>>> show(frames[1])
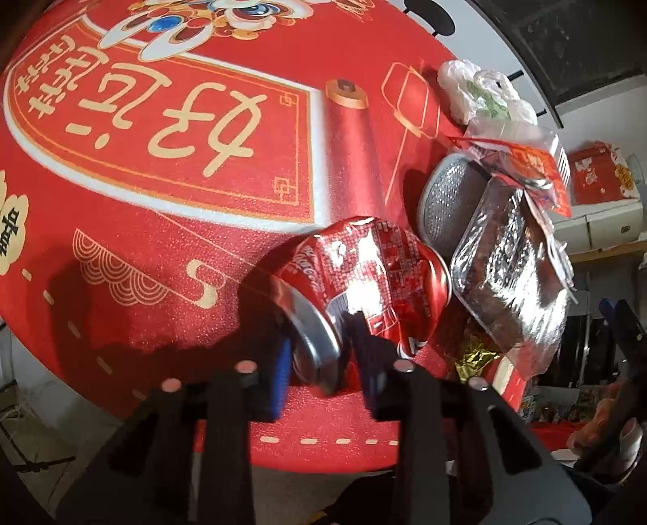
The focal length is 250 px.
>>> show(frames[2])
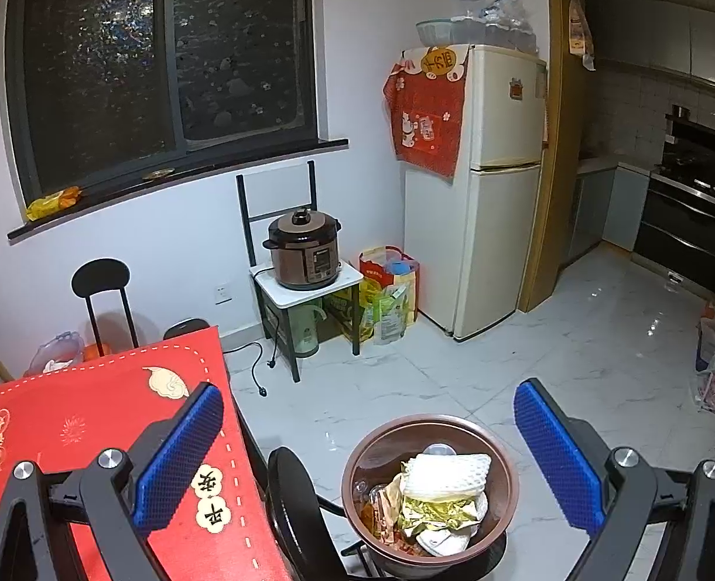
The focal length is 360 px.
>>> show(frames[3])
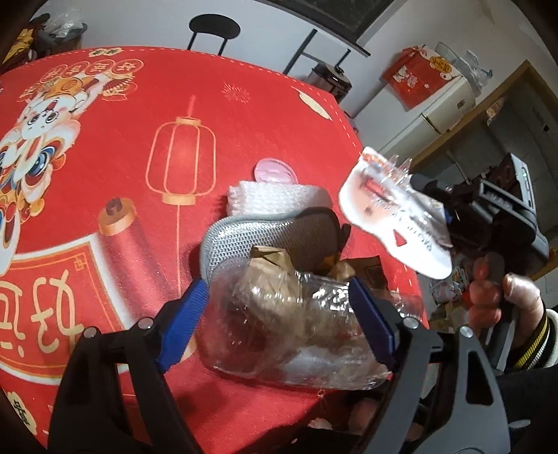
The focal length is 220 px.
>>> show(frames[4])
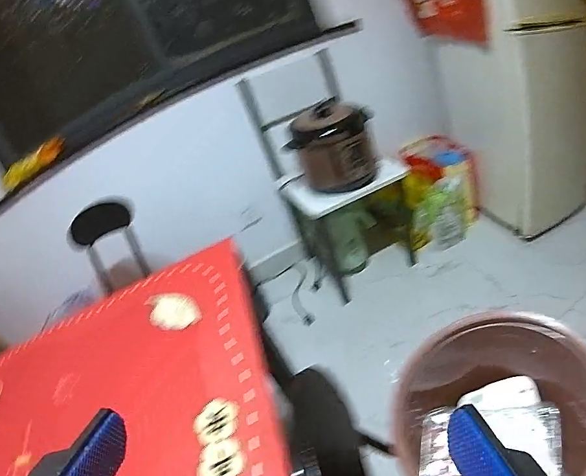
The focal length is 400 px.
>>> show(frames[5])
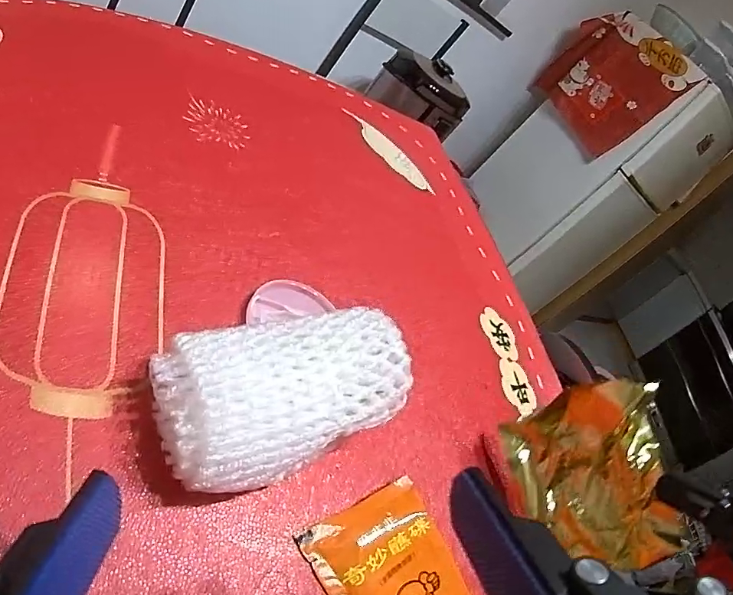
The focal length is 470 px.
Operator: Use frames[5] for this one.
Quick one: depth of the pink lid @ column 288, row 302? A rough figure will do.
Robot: Somewhere near 29 centimeters.
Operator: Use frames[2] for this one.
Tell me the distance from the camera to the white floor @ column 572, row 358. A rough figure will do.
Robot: Approximately 157 centimeters.
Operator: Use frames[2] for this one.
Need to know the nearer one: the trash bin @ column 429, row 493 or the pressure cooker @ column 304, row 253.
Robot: The trash bin is closest.
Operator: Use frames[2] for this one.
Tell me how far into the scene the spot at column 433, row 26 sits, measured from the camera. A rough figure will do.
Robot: 121 centimeters.
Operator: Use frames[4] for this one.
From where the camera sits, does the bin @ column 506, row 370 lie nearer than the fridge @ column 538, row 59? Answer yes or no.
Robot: yes
